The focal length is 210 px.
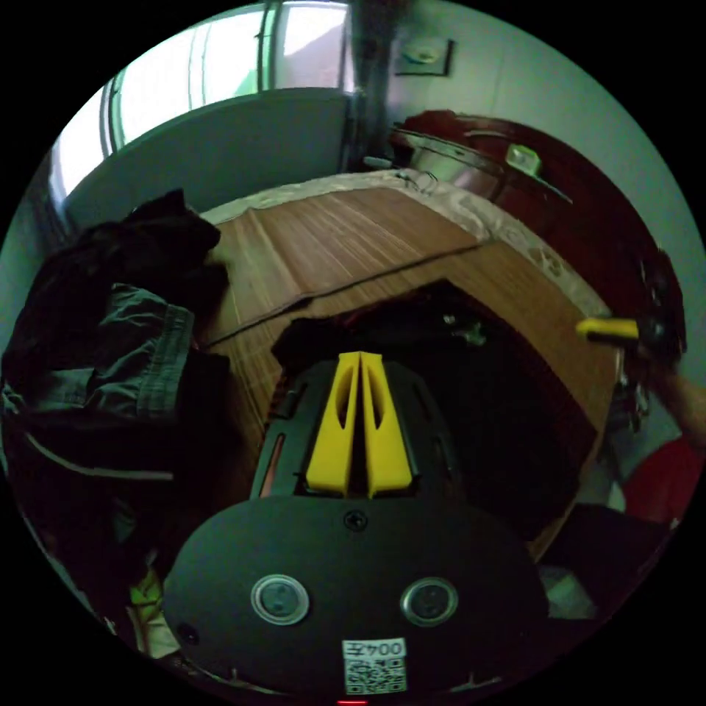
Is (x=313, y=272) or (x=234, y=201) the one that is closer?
(x=313, y=272)

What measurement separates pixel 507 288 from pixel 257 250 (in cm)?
101.1

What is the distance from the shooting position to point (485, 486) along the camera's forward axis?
348 mm

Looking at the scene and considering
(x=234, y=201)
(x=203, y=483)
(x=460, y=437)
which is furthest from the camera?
(x=234, y=201)

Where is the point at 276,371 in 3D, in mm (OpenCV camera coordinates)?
(-181, 30, 463)

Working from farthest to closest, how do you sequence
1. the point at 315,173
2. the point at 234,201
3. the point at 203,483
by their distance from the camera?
the point at 315,173
the point at 234,201
the point at 203,483

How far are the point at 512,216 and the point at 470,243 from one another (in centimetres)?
60.6

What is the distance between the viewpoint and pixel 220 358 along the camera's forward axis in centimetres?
41.2

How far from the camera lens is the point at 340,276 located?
2.047 feet

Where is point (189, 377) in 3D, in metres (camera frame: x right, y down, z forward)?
(-0.316, 0.036, 0.321)

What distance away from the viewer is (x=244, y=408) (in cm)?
41.7

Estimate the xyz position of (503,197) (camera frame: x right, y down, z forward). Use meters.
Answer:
(1.039, -1.123, 0.945)

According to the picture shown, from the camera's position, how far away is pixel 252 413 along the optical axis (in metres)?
0.41

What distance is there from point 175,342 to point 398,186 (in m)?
1.65

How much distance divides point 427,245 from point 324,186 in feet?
2.98

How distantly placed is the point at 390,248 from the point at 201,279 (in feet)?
2.20

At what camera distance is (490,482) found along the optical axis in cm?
35.2

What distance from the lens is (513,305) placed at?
0.65 m

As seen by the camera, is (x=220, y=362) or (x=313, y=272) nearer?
(x=220, y=362)

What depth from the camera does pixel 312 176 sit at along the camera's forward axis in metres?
1.72

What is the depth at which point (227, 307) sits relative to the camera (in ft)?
1.80

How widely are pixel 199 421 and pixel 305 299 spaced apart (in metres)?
0.41
